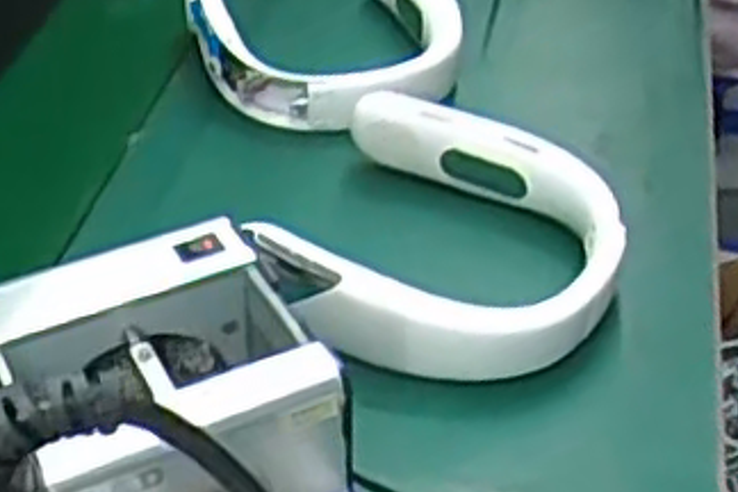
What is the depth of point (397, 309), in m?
0.739
